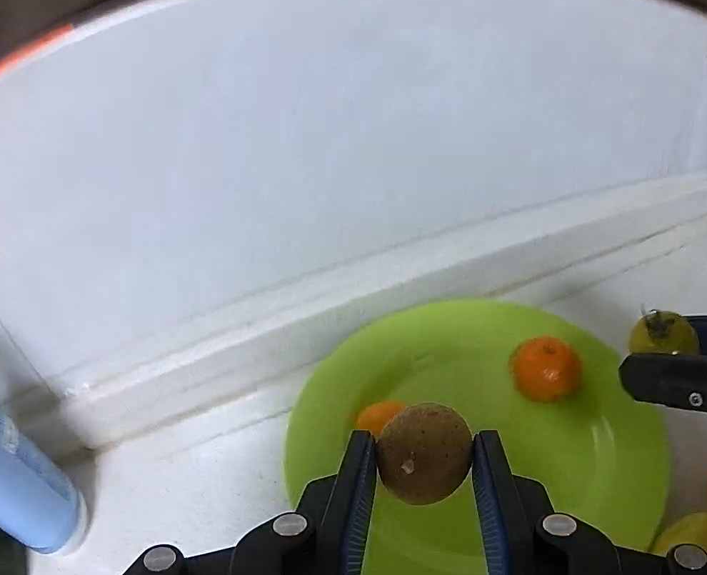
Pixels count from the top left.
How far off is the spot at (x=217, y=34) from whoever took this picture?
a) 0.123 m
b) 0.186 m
b) 0.186 m

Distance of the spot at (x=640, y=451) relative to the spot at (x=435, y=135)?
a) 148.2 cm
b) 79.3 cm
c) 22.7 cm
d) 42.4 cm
c) 22.7 cm

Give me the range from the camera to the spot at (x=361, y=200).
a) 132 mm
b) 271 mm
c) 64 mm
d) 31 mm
b) 271 mm

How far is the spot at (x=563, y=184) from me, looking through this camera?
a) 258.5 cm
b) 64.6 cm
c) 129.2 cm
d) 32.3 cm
d) 32.3 cm

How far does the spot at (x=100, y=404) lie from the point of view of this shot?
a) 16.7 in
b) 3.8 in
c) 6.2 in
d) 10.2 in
d) 10.2 in

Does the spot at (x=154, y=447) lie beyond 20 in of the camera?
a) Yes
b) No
b) No

